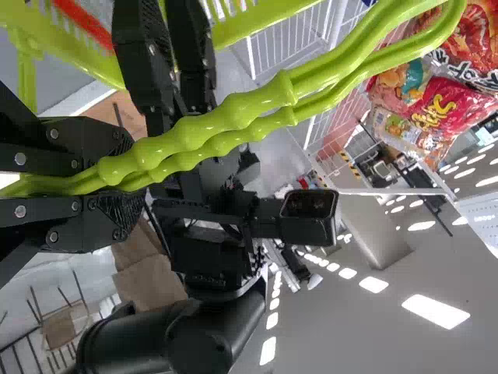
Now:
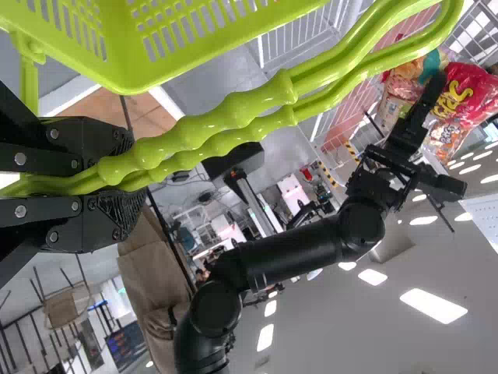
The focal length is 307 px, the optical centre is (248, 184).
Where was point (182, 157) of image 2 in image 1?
[181, 157]
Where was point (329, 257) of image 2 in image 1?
moved
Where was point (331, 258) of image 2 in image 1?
moved
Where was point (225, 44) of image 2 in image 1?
moved
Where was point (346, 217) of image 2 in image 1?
moved
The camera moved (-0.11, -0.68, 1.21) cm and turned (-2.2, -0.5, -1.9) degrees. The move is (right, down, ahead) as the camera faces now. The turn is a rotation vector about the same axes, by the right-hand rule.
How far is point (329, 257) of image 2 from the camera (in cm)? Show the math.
Same point in image 1: it moved, so can't triangulate
Estimated depth ≈ 49.3 cm
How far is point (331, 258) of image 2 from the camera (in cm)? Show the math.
Same point in image 1: it moved, so can't triangulate
Estimated depth ≈ 49.5 cm
